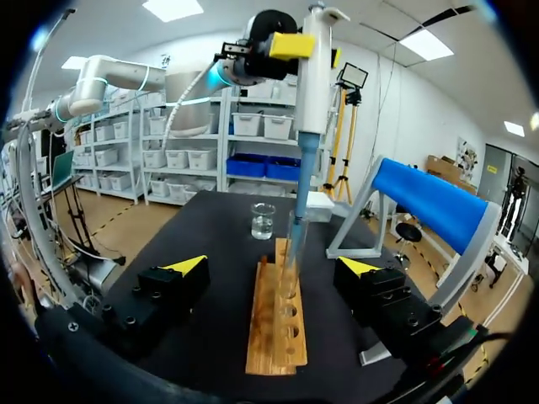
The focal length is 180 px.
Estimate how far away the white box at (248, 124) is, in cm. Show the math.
Actual size ≈ 25.8 cm
Edges: (234, 123), (260, 125)
Size in pixels = √((260 - 234)² + (125 - 123)²) = 26 px
Distance from the camera = focal length · actual size / size in pixels = 180 · 25.8 / 26 = 178.6 cm
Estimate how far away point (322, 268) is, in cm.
37.7
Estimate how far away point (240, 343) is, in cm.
19.6
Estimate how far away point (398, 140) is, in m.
2.205
